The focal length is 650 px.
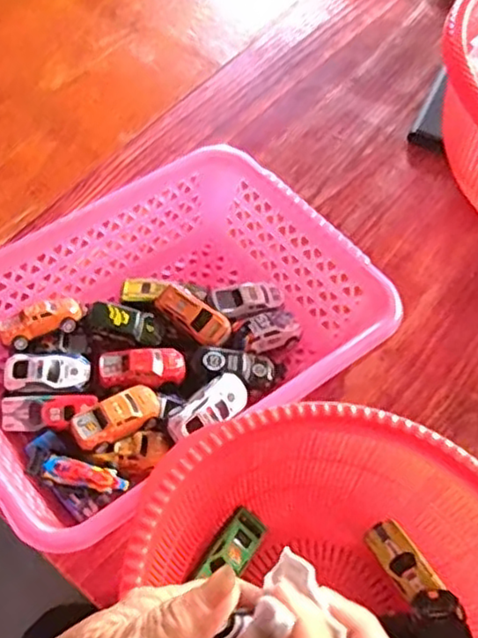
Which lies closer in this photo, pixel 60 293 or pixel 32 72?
pixel 60 293

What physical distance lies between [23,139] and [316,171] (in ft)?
0.959

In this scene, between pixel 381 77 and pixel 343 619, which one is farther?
pixel 381 77

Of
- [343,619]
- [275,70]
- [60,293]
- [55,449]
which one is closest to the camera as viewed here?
[343,619]

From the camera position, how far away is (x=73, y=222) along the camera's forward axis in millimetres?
488

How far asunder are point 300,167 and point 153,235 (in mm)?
185

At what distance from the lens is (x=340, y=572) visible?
44.6 centimetres

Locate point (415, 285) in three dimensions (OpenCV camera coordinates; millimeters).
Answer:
(147, -29, 590)

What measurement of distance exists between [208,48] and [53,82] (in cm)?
18.1

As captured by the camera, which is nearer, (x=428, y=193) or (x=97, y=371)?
(x=97, y=371)

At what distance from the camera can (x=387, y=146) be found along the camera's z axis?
686 mm

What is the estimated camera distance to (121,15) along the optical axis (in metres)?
0.766

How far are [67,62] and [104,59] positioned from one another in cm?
4.1

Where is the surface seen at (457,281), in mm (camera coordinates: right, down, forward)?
(183, -31, 596)

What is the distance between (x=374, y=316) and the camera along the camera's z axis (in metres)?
0.483

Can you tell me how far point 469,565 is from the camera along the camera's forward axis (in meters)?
0.423

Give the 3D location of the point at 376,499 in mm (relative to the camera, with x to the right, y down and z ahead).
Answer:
(88, 120, 449)

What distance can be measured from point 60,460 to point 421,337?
0.308 metres

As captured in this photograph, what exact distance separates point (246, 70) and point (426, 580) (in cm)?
54.7

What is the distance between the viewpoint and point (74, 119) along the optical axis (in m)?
0.662

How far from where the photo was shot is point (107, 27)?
2.459 feet

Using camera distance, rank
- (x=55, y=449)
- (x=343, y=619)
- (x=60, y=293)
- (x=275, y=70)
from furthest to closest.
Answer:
(x=275, y=70) → (x=60, y=293) → (x=55, y=449) → (x=343, y=619)

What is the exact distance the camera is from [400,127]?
0.702 meters
